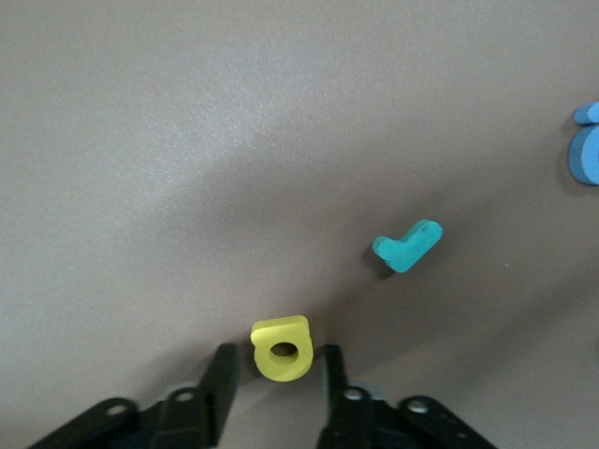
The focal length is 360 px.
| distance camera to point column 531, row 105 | 14cm |
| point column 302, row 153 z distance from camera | 14cm |
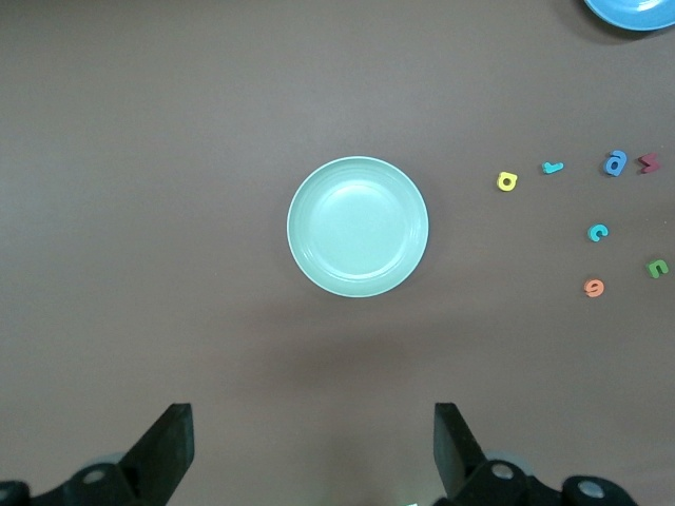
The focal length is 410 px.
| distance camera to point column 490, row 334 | 62cm |
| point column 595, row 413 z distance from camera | 63cm |
